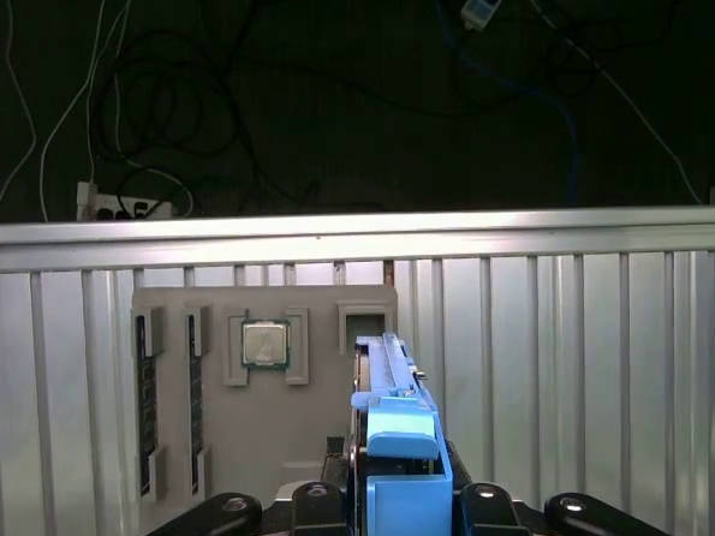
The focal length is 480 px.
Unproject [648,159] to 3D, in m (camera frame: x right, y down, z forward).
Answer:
(0.783, -0.293, 1.259)

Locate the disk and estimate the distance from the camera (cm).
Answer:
(400, 442), 12.2 cm

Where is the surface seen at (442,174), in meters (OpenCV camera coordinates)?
(0.222, -0.241, 1.234)

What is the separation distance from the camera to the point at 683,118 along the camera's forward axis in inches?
49.62

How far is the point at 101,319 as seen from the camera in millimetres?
380

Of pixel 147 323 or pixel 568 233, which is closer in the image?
pixel 147 323

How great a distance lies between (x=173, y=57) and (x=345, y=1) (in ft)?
1.496

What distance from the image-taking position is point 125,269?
14.96 inches

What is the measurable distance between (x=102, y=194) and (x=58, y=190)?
0.370 ft

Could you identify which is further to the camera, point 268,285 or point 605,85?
point 605,85

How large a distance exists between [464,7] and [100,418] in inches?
49.08

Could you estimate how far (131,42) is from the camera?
1204 mm

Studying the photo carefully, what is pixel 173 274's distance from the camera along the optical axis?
0.381 metres

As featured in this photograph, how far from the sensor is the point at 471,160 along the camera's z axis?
1237 mm

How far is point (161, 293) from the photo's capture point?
14.68 inches

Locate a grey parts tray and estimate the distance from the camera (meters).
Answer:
(331,427), 0.379 meters

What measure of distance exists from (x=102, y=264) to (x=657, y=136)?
1386 millimetres

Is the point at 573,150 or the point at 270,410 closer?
the point at 270,410

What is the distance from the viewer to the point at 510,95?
1.237 meters

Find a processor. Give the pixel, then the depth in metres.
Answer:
(266,343), 0.364 metres

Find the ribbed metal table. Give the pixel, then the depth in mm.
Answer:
(582,379), 397 mm
